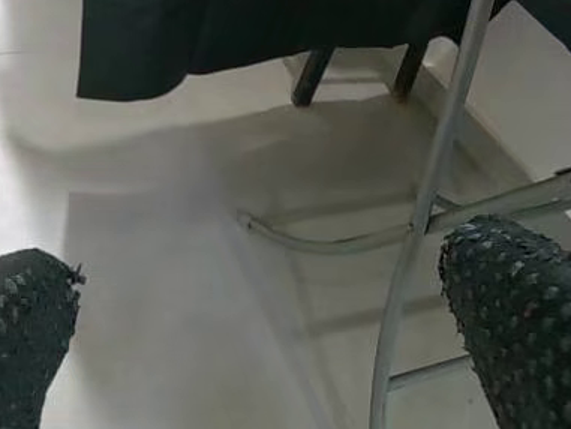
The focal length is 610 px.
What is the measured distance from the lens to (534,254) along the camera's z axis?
0.089 metres

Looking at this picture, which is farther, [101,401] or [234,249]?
[234,249]

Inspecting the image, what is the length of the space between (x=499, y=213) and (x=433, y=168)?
0.378 feet

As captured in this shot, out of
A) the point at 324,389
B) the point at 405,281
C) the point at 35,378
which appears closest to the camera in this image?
the point at 35,378

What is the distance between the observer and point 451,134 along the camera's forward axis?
648 mm

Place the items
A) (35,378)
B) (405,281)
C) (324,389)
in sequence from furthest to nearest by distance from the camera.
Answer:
(324,389) > (405,281) > (35,378)

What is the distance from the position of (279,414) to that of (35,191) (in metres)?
0.511

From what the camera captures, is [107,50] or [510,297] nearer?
[510,297]

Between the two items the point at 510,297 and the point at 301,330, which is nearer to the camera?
the point at 510,297

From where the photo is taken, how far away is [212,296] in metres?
0.928

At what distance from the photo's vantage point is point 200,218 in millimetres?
1019

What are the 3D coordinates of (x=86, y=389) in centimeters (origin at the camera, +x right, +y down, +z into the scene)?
(-26.3, 23.1, 78.6)

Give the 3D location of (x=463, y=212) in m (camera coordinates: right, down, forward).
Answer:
(0.192, -0.003, 0.686)

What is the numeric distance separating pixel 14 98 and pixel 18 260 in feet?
3.592

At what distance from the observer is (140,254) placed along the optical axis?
0.932 m

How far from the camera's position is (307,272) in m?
1.022

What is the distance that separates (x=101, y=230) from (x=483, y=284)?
0.902 m

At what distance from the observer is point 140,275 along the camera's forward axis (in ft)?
2.982

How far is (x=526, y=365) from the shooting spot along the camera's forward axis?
8.1 cm

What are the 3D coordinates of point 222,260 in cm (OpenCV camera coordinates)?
(-10.1, 7.3, 97.8)

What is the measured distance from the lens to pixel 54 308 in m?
0.091

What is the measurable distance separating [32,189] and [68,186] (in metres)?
0.057

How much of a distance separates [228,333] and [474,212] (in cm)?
40.0
